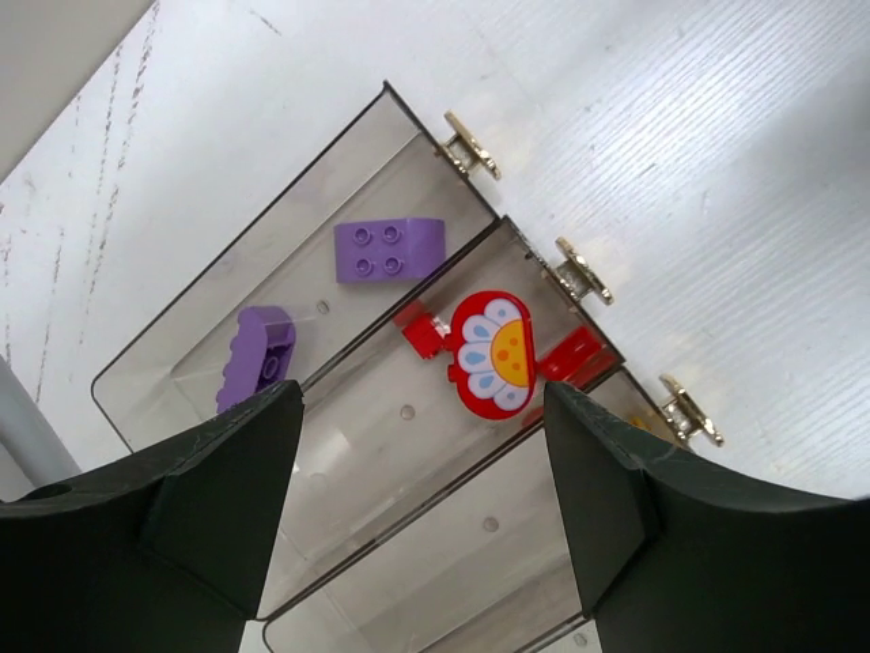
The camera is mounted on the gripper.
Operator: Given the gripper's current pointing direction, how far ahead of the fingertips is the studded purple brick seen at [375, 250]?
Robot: approximately 5.2 in
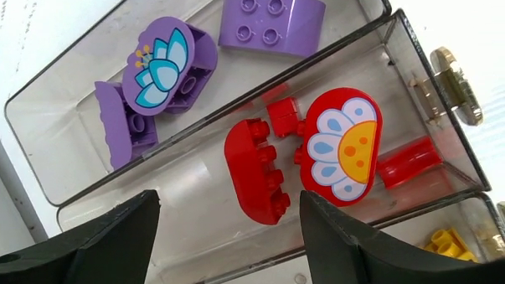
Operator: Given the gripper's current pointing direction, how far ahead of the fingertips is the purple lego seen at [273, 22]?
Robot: approximately 3.7 in
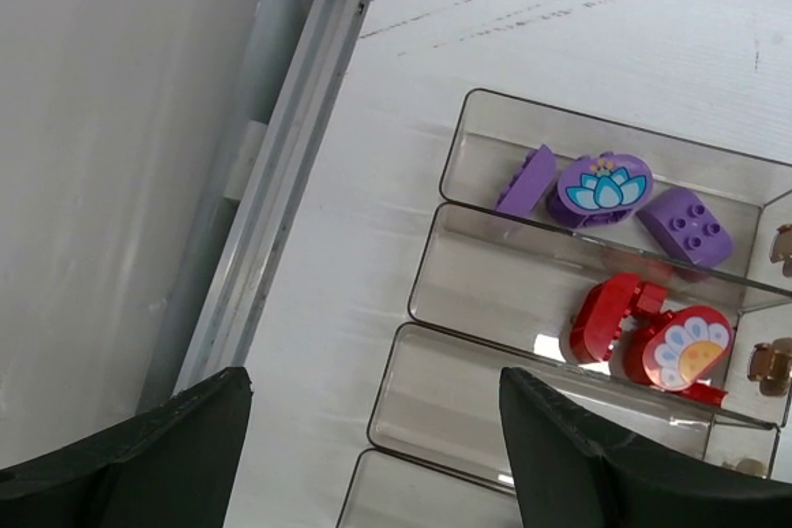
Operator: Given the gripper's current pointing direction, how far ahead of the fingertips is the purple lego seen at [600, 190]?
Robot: approximately 8.2 in
